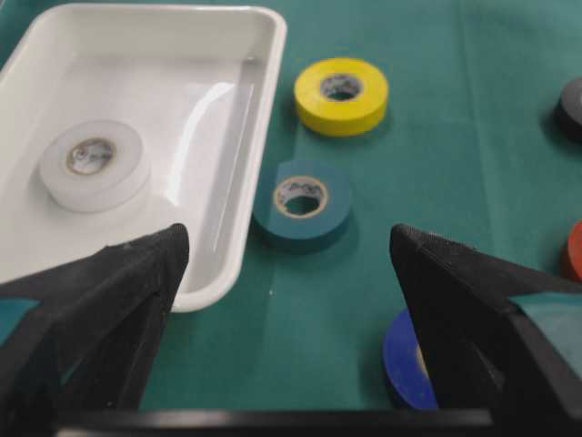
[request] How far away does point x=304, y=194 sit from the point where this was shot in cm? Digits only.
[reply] 41.6
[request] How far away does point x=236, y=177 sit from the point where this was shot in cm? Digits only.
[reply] 42.6
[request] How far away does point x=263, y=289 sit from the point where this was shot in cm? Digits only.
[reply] 37.6
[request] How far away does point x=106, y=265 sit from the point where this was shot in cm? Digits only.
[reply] 12.1
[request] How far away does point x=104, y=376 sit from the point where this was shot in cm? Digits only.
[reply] 12.8
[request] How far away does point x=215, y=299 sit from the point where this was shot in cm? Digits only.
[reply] 32.3
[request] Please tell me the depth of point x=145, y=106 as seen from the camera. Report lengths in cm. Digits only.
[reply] 49.0
